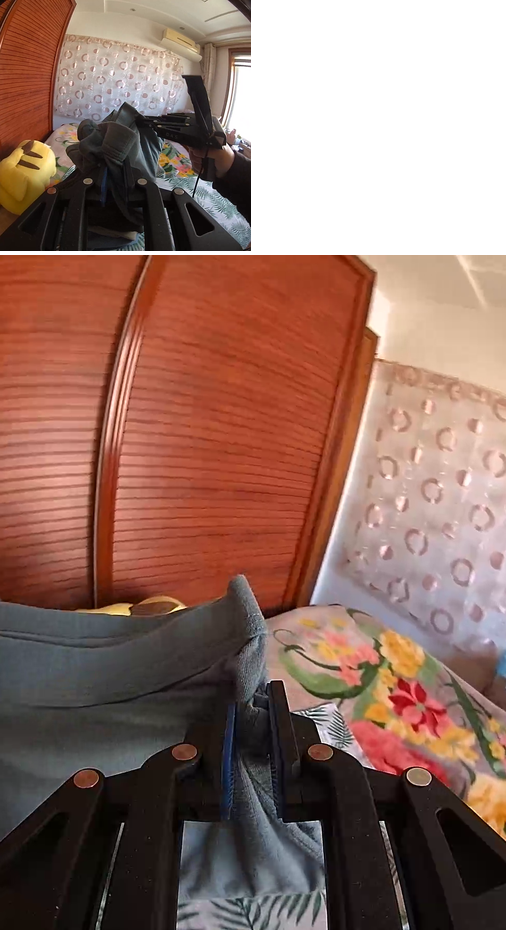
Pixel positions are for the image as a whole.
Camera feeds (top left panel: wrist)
Is the distance from the camera to the yellow plush toy at [22, 174] greater than the distance to the circle-patterned curtain at [119, 87]? (yes/no) Answer: no
At what distance from the camera does the surface at [185, 110] appear? Answer: about 2.06 m
Depth reading at the waistband at [111, 143]? Answer: about 0.11 m
What's the depth of the surface at [78, 87] in this frame? Answer: about 1.71 m
how far away is the surface at [126, 69] from the camera in this shot Answer: about 1.74 m
Find which of the surface at [25, 143] and the surface at [216, 115] lies farther from the camera. Answer: the surface at [216, 115]
